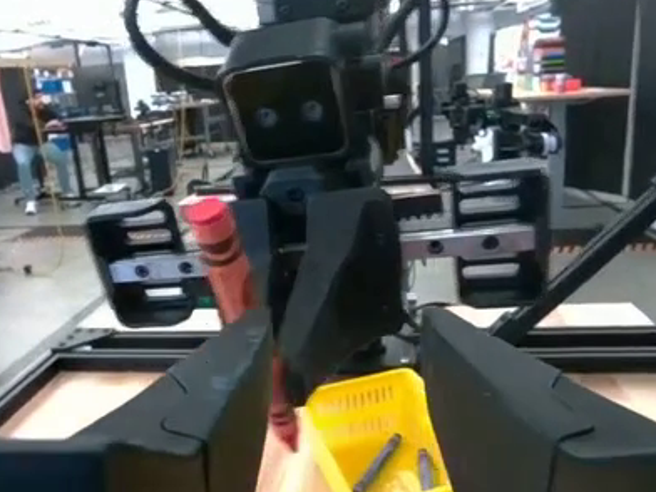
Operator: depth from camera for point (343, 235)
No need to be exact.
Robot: 0.19 meters
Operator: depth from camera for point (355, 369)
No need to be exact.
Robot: 0.58 meters
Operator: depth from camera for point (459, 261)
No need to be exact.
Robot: 0.22 meters
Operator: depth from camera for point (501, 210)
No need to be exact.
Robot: 0.21 meters
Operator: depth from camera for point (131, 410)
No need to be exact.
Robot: 0.06 meters
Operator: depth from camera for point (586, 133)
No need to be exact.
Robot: 4.07 meters
